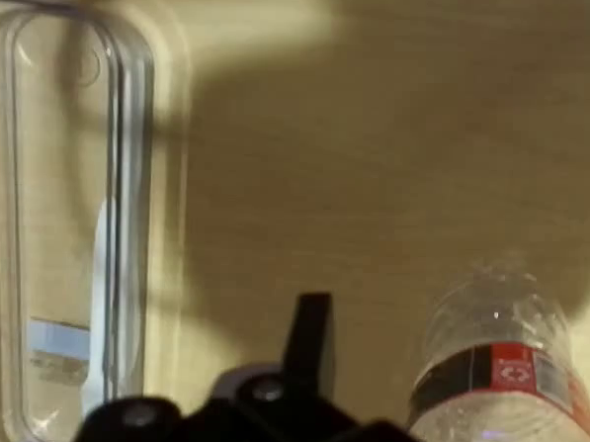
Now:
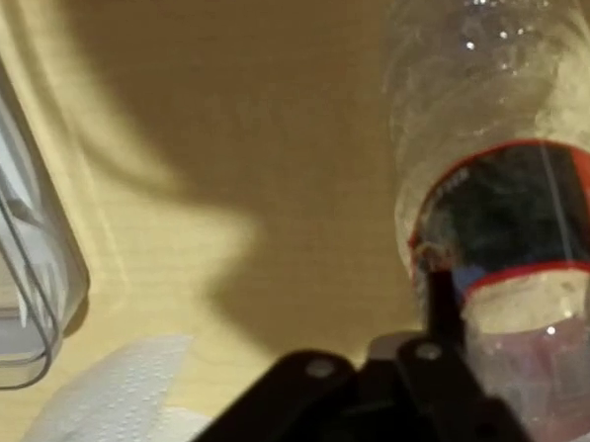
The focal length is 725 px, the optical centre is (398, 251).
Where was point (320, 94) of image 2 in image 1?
[375, 348]
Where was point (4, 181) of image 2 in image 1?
[115, 352]
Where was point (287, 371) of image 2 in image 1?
on the gripper
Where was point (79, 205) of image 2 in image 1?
[158, 380]
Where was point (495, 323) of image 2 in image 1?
out of view
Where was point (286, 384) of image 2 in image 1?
on the gripper
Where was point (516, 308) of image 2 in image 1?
out of view
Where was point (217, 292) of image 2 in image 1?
out of view
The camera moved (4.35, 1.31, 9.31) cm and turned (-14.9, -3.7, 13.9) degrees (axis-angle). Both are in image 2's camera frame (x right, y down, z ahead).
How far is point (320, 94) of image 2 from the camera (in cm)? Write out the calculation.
Match in image 1: (375, 348)
Lens distortion: small
With the camera's turn undone = (375, 348) rotated by (14.9, 3.7, -13.9) degrees = (423, 157)
Parallax in x = 423 − 320 = 103 px
Pixels from centre = 423 − 398 = 25 px
Depth = (focal length × move right − pixels from centre × move ahead) ÷ parallax = (725 × 4.35 − 25 × 9.31) ÷ 103 = (3153.75 − 232.75) ÷ 103 = 2921 ÷ 103 = 28.4 cm
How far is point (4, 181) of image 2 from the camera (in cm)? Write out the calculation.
Match in image 1: (115, 352)
Lens distortion: small
With the camera's turn undone = (115, 352) rotated by (14.9, 3.7, -13.9) degrees = (180, 221)
Parallax in x = 180 − 4 = 176 px
Pixels from centre = 180 − 398 = -218 px
Depth = (focal length × move right − pixels from centre × move ahead) ÷ parallax = (725 × 4.35 − (-218) × 9.31) ÷ 176 = (3153.75 − (-2029.58)) ÷ 176 = 5183.33 ÷ 176 = 29.5 cm
